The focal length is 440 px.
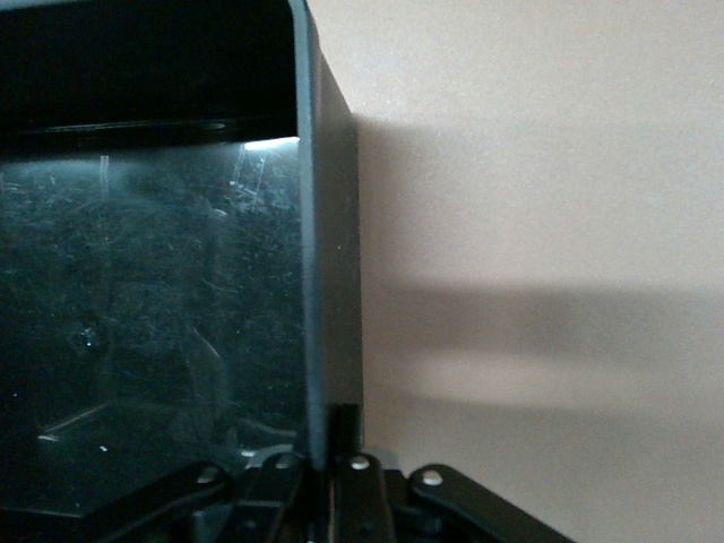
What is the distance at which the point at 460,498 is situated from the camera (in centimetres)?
10.2

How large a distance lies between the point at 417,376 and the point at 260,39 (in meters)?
0.160

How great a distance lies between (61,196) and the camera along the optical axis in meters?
0.232

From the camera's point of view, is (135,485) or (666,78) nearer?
(666,78)

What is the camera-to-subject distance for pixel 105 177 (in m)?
0.226

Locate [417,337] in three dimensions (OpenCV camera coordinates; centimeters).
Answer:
(2.6, 3.2, 21.5)

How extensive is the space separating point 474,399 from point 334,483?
0.115m

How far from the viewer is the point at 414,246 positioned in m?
0.211

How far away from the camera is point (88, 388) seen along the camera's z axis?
0.244 m

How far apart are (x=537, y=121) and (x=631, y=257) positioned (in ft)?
0.241

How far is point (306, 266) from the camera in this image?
0.112m

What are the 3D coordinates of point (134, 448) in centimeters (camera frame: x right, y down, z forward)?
(-12.8, 9.8, 24.2)

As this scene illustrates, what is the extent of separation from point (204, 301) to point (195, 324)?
0.013 meters

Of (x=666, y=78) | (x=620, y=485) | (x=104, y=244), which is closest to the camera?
(x=666, y=78)

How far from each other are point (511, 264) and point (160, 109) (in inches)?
7.06

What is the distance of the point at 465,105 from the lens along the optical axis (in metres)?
0.200

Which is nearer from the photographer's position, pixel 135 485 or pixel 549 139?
pixel 549 139

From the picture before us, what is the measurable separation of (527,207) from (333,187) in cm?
10.6

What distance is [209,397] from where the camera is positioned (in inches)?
9.07

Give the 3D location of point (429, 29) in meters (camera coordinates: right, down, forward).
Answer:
(0.030, -0.112, 0.200)

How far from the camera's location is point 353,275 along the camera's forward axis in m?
0.186

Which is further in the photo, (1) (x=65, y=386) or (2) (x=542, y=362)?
(1) (x=65, y=386)

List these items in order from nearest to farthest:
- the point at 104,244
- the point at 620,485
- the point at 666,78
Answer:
the point at 666,78 < the point at 620,485 < the point at 104,244
